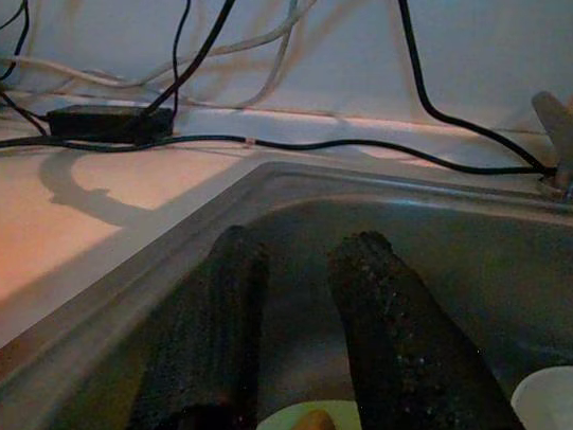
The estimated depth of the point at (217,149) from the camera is 44.6 centimeters.
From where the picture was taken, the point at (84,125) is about 46.4 centimeters away.
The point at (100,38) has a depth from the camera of 47.9 centimeters.
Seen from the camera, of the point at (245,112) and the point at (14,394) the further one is the point at (245,112).
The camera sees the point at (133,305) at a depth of 20.6 centimeters.
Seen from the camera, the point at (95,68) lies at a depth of 49.7 centimeters.
